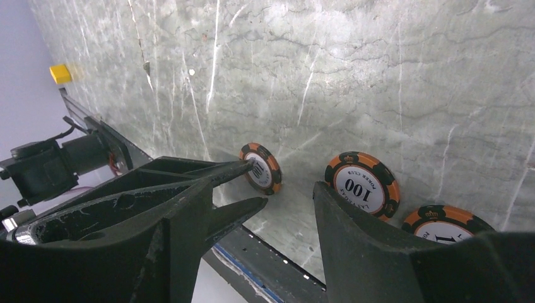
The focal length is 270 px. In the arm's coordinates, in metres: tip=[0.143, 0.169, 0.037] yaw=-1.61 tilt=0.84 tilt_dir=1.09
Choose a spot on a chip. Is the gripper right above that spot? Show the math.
Chip: at (359, 176)
Spot straight below the gripper: (297, 163)
Gap right in the image ≈ 0.041 m
Gap up in the image ≈ 0.012 m, ignoring height (the point only appears below the landing spot because of the viewpoint)
Image right, in the arm's axes = (cos(yaw), sin(yaw)) = (cos(-1.61), sin(-1.61)) = (-0.039, -0.999)
Image up, in the arm's axes = (-sin(yaw), cos(yaw)) = (0.999, -0.039)
Move = gap right × image right + gap up × image up = 0.041 × (-0.039, -0.999) + 0.012 × (0.999, -0.039) = (0.010, -0.041) m
Target = tip + move = (0.143, 0.169) + (0.010, -0.041) = (0.153, 0.128) m
Length of the move = √(0.010² + (-0.041)²) = 0.042 m
Lined up (within 0.02 m)? 0.042 ≥ 0.02, so no
